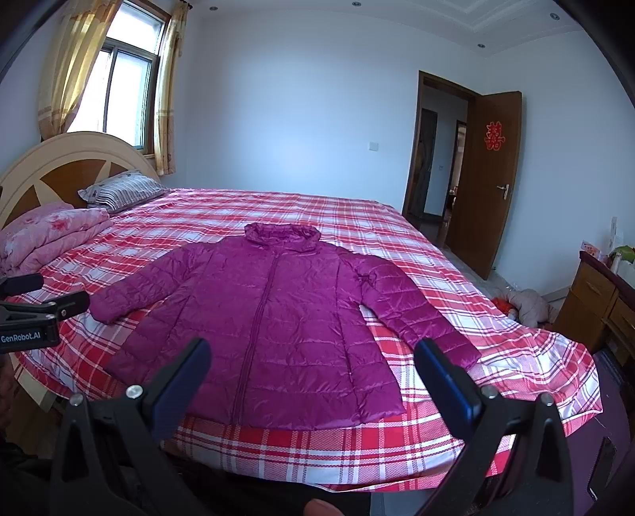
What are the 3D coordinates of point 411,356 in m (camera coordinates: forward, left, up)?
(0.336, -0.156, -0.133)

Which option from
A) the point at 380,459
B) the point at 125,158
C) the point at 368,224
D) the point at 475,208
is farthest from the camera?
the point at 475,208

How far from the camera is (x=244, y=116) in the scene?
2072 millimetres

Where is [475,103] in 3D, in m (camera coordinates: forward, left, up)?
(1.764, -1.855, 1.896)

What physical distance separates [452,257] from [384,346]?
2.620 metres

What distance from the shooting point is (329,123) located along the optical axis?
2.100 meters

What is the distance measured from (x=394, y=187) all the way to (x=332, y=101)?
1.123 m

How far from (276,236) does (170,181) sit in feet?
6.737

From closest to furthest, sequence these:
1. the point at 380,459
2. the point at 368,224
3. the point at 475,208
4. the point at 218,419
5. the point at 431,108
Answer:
the point at 380,459
the point at 218,419
the point at 368,224
the point at 475,208
the point at 431,108

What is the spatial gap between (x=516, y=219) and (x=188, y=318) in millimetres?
2412

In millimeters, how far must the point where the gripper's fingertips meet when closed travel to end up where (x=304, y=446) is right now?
184

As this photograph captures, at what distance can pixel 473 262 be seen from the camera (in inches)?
84.10

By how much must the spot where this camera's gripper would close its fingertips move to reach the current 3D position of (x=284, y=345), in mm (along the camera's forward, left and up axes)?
(209, 40, -72)

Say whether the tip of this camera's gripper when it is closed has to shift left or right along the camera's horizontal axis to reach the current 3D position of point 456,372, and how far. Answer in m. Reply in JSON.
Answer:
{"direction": "right", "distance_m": 0.057}

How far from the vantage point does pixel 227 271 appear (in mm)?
504

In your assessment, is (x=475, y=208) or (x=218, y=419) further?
(x=475, y=208)

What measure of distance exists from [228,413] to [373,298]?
1.046ft

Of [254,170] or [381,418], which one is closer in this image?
[381,418]

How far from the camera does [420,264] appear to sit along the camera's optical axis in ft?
2.249

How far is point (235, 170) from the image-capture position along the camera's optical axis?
234.5 centimetres

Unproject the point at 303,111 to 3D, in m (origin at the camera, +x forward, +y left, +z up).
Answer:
(2.052, 0.077, 1.589)

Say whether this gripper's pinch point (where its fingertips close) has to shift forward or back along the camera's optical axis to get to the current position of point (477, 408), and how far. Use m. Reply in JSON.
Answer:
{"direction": "back", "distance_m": 0.071}

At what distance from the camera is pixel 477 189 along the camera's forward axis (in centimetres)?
202.6

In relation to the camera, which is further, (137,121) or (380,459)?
(137,121)

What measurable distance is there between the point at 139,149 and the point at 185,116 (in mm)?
819

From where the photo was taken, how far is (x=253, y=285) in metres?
0.476

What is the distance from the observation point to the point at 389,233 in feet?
3.101
